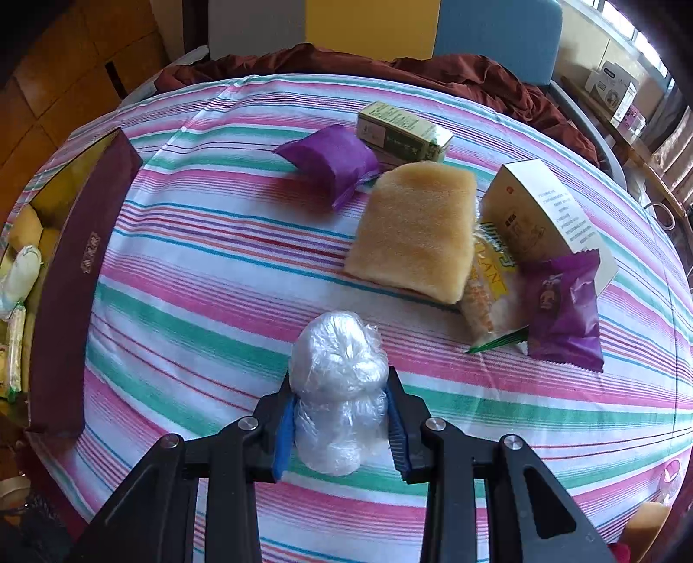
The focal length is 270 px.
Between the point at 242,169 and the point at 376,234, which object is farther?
the point at 242,169

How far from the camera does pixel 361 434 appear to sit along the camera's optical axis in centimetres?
9.3

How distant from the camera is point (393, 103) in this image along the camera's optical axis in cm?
22.3

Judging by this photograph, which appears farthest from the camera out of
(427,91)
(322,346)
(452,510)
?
(427,91)

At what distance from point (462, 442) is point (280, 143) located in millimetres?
236

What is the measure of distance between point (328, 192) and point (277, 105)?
0.161 metres

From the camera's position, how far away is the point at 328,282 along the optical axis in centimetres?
14.9

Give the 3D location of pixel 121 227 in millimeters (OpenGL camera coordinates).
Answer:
(-195, 67, -170)

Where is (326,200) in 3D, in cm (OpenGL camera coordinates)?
(-1.0, 6.8, -17.0)

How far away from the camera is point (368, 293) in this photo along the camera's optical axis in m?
0.147

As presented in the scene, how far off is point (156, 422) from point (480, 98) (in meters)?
0.573

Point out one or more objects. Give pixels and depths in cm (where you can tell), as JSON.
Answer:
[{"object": "white carton", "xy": [546, 217], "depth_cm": 11.2}, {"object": "yellow snack packet", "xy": [485, 286], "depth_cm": 12.7}, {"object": "green carton", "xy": [403, 130], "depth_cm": 16.1}, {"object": "striped bedspread", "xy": [208, 277], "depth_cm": 14.9}, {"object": "yellow sponge", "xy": [416, 234], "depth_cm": 10.9}, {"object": "clear plastic-wrapped ball", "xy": [338, 368]}]

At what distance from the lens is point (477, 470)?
6.1 cm

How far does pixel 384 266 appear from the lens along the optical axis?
113 millimetres

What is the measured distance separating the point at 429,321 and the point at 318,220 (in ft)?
0.303

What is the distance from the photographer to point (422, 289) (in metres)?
0.104

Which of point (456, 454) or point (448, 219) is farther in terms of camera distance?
point (448, 219)

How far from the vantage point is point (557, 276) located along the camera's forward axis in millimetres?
100
